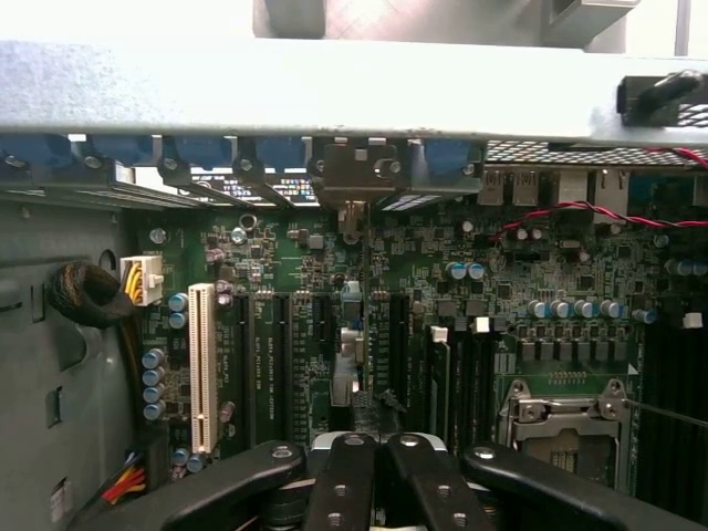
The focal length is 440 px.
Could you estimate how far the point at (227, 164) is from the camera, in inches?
That's 4.5 in.
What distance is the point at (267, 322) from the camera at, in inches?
9.1 in from the camera.
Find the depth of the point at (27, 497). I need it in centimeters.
Roughly 15.5 cm.
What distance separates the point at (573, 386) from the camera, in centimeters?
It's about 24.0 cm away.
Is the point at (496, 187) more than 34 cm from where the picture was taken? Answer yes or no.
no
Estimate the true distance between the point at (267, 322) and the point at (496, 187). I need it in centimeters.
My estimate is 13.6 cm.
